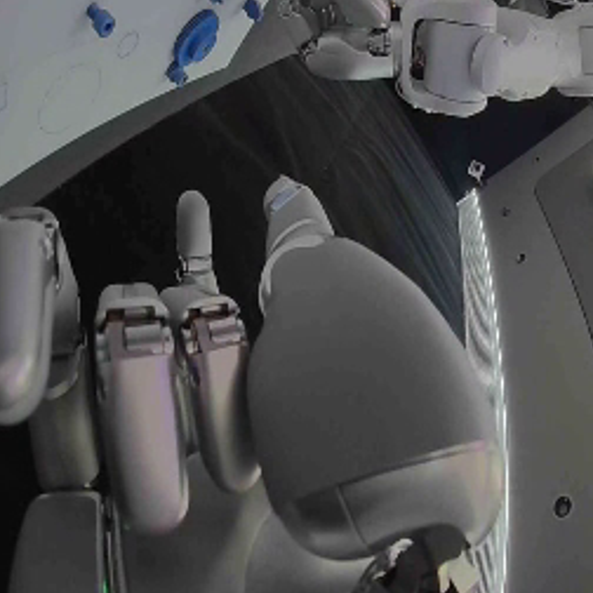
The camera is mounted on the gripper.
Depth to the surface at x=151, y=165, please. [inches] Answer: 25.2 inches
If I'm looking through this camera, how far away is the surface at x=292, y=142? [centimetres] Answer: 112.2 centimetres
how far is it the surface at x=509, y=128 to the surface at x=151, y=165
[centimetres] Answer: 317.4 centimetres
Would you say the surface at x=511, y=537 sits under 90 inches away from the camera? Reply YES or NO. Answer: YES
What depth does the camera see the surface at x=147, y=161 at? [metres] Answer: 0.633 metres
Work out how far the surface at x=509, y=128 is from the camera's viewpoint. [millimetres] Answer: 2473 millimetres
